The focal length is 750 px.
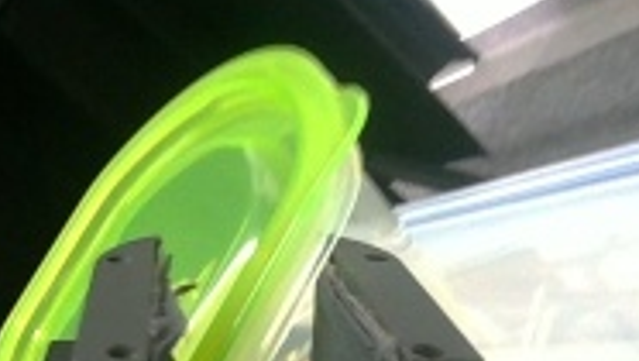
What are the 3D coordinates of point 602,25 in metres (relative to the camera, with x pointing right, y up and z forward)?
(0.581, 0.319, 1.751)

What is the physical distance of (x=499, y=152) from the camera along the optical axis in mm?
1710

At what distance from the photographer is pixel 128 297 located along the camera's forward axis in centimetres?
8.9

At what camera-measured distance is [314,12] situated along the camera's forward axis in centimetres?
134.3

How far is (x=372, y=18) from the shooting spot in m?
1.381

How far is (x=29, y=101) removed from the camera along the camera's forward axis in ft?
4.197

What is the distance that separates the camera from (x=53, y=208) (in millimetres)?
1247

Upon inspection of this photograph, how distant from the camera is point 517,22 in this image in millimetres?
1983

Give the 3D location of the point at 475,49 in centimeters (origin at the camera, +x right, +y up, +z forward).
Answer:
(37.2, 31.7, 199.3)

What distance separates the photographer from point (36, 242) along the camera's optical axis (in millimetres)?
1214

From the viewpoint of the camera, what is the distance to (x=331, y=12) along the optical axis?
134.0cm

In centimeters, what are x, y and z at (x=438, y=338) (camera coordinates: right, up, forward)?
(1.2, -1.7, 8.0)
